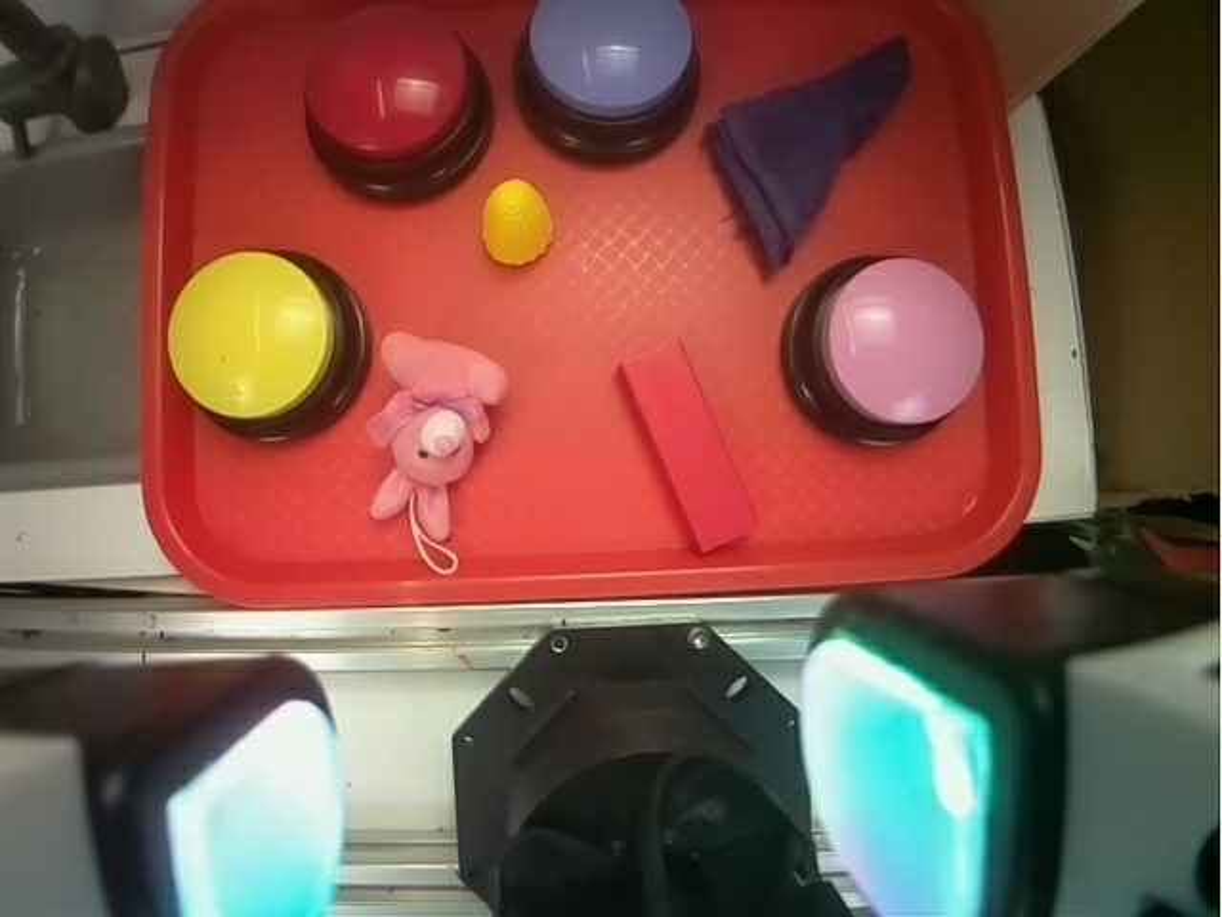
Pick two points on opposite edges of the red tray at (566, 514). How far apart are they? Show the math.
Actual size ≈ 41.7 cm
Opposite edges: (144, 303), (1028, 303)
Size in the image = 1028 - 144 = 884 px
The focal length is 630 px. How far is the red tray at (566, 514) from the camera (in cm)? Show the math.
Depth = focal length × actual size / size in the image = 630 × 41.7 / 884 = 29.7 cm
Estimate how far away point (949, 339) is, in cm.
25.7
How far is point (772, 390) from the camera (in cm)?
29.2
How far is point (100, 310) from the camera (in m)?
0.303
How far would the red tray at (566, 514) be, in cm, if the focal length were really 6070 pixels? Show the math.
Depth = focal length × actual size / size in the image = 6070 × 41.7 / 884 = 286.3 cm
